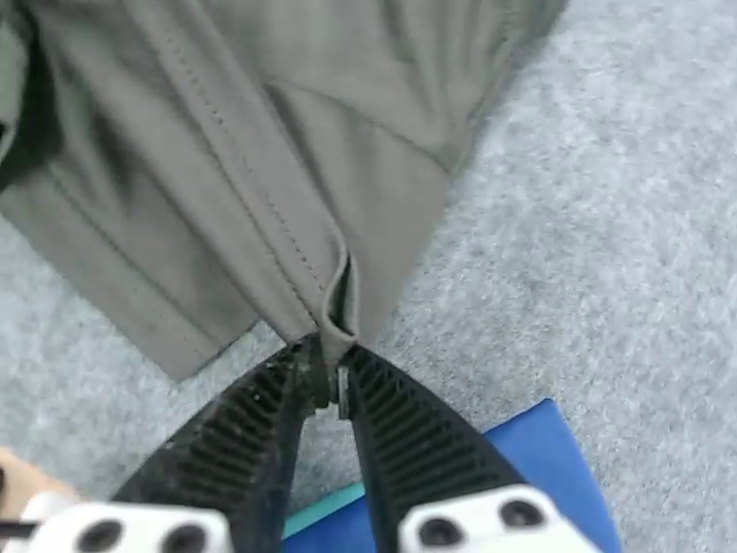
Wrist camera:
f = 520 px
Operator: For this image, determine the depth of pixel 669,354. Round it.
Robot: About 26 centimetres
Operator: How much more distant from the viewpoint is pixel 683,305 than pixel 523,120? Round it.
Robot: About 4 centimetres
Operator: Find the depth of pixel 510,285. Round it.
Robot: About 23 centimetres
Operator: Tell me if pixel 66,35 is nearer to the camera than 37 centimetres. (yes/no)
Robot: Yes
